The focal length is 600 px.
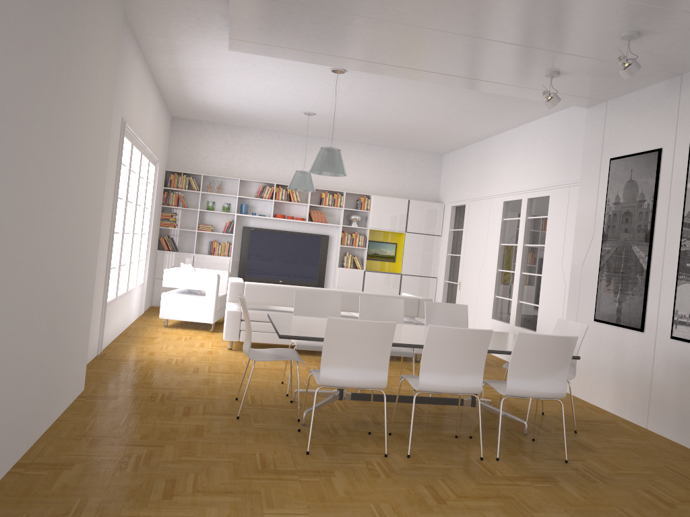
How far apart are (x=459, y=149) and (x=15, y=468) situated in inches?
374

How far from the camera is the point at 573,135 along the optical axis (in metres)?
7.56

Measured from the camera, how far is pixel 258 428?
4403 mm

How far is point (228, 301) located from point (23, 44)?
4.76 m

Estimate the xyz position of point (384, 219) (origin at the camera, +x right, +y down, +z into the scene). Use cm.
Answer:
(76, -51, 1158)

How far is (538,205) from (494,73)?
2.78 meters

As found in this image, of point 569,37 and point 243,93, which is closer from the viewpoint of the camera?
point 569,37

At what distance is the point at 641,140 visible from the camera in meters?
6.05

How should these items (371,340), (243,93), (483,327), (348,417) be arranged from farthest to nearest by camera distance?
(483,327) → (243,93) → (348,417) → (371,340)

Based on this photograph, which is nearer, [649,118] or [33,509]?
[33,509]

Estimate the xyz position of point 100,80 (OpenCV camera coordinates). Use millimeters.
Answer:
(-1806, -1225, 4416)

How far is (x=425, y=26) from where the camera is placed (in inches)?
199

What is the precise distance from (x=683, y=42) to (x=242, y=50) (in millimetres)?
4049

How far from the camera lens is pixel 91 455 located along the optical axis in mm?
3570

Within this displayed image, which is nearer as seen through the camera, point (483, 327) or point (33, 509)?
point (33, 509)

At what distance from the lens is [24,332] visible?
326 cm

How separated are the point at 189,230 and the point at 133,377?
565cm

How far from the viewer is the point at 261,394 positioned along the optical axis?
5399 mm

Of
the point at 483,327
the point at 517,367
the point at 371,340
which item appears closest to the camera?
the point at 371,340

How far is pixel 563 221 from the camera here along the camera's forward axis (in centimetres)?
759

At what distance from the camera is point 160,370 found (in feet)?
19.4

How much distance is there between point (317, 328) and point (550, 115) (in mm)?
5143

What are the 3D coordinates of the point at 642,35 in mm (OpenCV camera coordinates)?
(2376, -1684, 4771)
